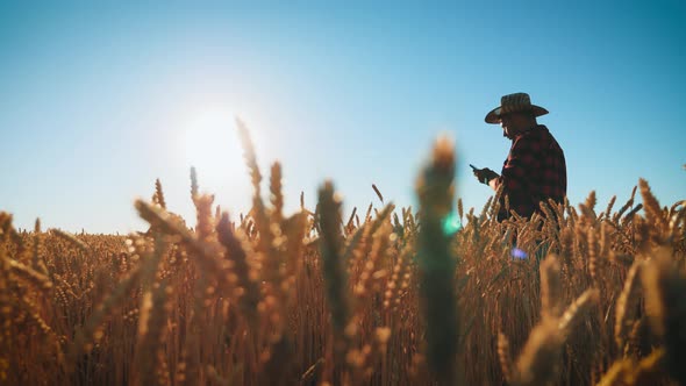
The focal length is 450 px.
Operator: Can you tell how far the man in wheat field is from the camera? Reply in plain English.
Robot: 8.6 ft or so.
Operator: I'd like to know the distance between the point at (444, 327) and the man in wheat field located at (526, 158). Reply in plain English.
Robot: My estimate is 7.3 ft.
Operator: In this picture, how far from the camera is the straw hat? Reply in plain English.
Robot: It's 9.2 ft away.
Operator: How far into the scene is the point at (441, 255), counting from the camera? Reply in plain English.
Robot: Roughly 2.1 ft from the viewpoint.
Operator: I need to know which is nearer the camera, the point at (529, 191) or the point at (438, 220). Reply in plain English.
Robot: The point at (438, 220) is closest.
Operator: How far back from the lens is the point at (444, 327)? Reply in plain English.
Robot: That's 2.1 ft.
